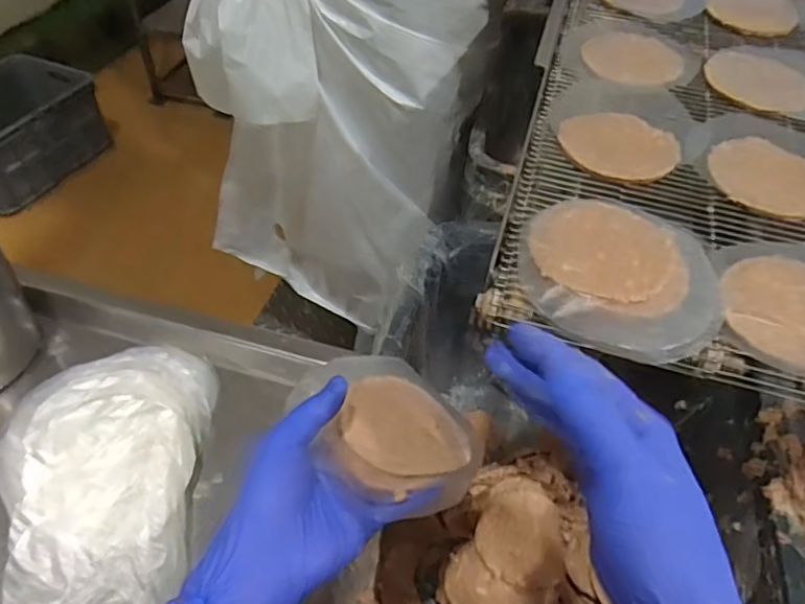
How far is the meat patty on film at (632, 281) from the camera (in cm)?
38.2
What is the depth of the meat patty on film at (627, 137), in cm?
49.8
